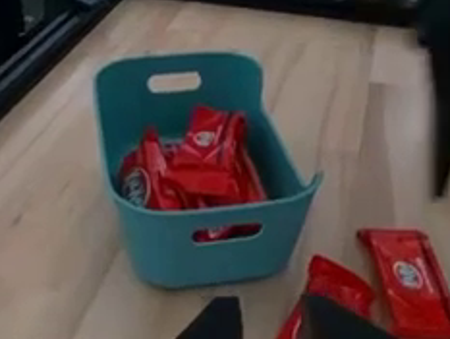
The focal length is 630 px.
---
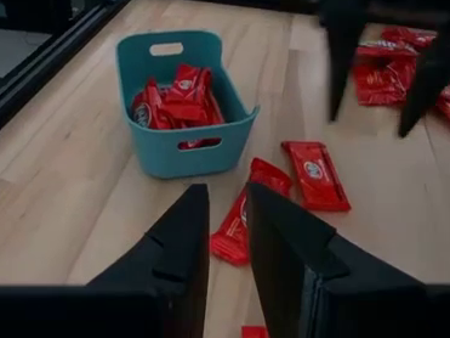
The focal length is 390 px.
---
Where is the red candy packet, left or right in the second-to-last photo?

right

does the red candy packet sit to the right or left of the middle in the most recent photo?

right

